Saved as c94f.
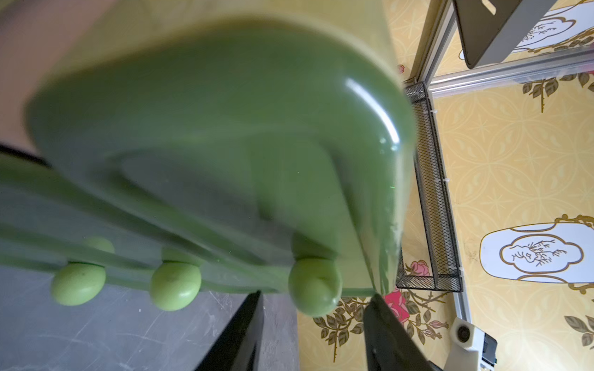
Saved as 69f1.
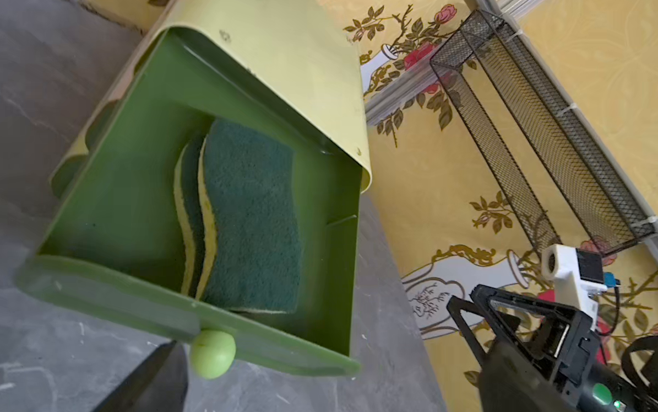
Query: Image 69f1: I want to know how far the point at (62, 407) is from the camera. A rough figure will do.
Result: Around 284 millimetres.
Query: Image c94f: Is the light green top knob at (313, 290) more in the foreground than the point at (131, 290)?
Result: yes
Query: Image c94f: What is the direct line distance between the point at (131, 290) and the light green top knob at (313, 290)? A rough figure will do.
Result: Close to 205 millimetres.
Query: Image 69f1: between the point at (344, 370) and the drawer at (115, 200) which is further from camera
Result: Farther: the point at (344, 370)
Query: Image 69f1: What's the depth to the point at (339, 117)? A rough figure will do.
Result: I'd estimate 304 millimetres.
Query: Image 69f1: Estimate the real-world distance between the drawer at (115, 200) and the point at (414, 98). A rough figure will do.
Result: Around 746 millimetres, point to point.
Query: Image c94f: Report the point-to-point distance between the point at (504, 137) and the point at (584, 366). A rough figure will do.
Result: Best guess: 498 millimetres.
